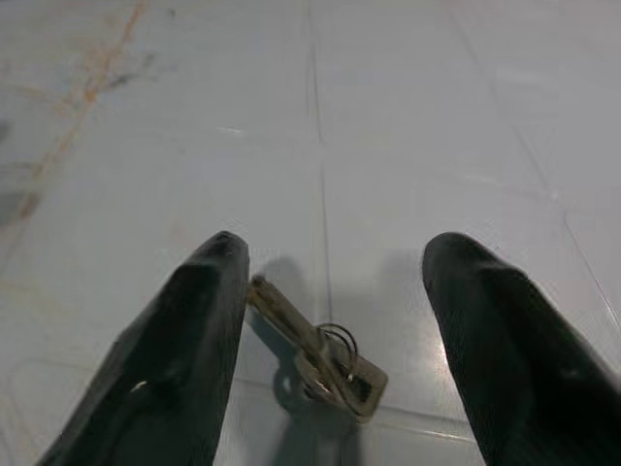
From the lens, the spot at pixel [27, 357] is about 110 millimeters away.
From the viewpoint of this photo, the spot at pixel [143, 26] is 226 millimeters away.
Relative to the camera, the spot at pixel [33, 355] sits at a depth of 111 millimeters.
